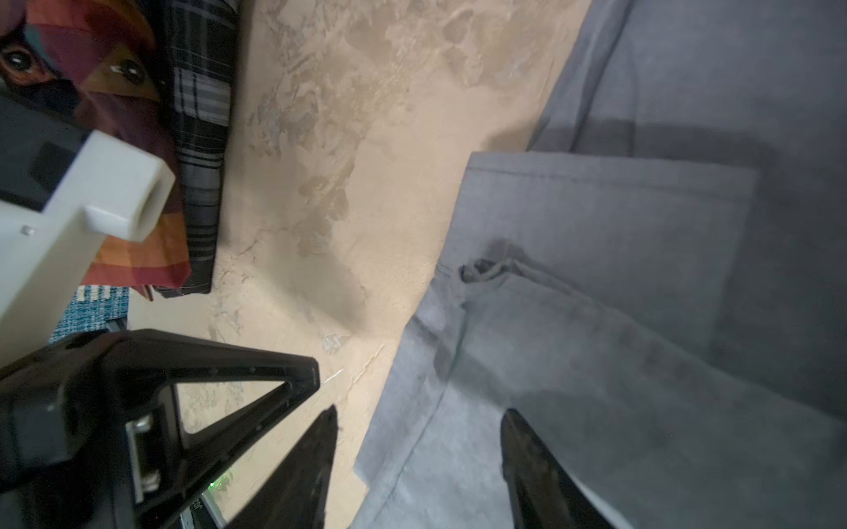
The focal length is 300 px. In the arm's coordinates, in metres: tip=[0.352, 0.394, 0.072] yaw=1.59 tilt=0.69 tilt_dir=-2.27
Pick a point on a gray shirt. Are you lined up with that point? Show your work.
Gray shirt: at (596, 274)
Going straight down, the gripper lands at: (447, 400)
Gap right in the picture ≈ 0.048 m
Gap up in the picture ≈ 0.046 m
Picture right, in the arm's axes = (cos(yaw), sin(yaw)) = (cos(1.59), sin(1.59)) = (-0.019, 1.000)
Picture up, in the arm's axes = (-sin(yaw), cos(yaw)) = (-1.000, -0.019)
Move = gap right * picture right + gap up * picture up = 0.048 * (-0.019, 1.000) + 0.046 * (-1.000, -0.019) = (-0.047, 0.047) m
New position = tip + move = (0.352, 0.394) + (-0.047, 0.047) = (0.305, 0.441) m
Length of the move = sqrt((-0.047)^2 + 0.047^2) = 0.066 m
Lined up (within 0.02 m)? 0.066 >= 0.02, so no
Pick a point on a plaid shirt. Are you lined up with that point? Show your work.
Plaid shirt: at (202, 106)
Going straight down, the gripper lands at: (447, 400)
Gap right in the picture ≈ -0.199 m
Gap up in the picture ≈ 0.153 m
Picture right, in the arm's axes = (cos(yaw), sin(yaw)) = (cos(1.59), sin(1.59)) = (-0.019, 1.000)
Picture up, in the arm's axes = (-sin(yaw), cos(yaw)) = (-1.000, -0.019)
Move = gap right * picture right + gap up * picture up = -0.199 * (-0.019, 1.000) + 0.153 * (-1.000, -0.019) = (-0.149, -0.202) m
New position = tip + move = (0.352, 0.394) + (-0.149, -0.202) = (0.203, 0.192) m
Length of the move = sqrt((-0.149)^2 + (-0.202)^2) = 0.251 m
Lined up (within 0.02 m)? 0.251 >= 0.02, so no
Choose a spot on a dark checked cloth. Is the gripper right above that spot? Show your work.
Dark checked cloth: at (201, 138)
Going straight down, the gripper lands at: (447, 400)
Gap right in the picture ≈ -0.207 m
Gap up in the picture ≈ 0.134 m
Picture right, in the arm's axes = (cos(yaw), sin(yaw)) = (cos(1.59), sin(1.59)) = (-0.019, 1.000)
Picture up, in the arm's axes = (-sin(yaw), cos(yaw)) = (-1.000, -0.019)
Move = gap right * picture right + gap up * picture up = -0.207 * (-0.019, 1.000) + 0.134 * (-1.000, -0.019) = (-0.130, -0.210) m
New position = tip + move = (0.352, 0.394) + (-0.130, -0.210) = (0.222, 0.184) m
Length of the move = sqrt((-0.130)^2 + (-0.210)^2) = 0.247 m
Lined up (within 0.02 m)? 0.247 >= 0.02, so no
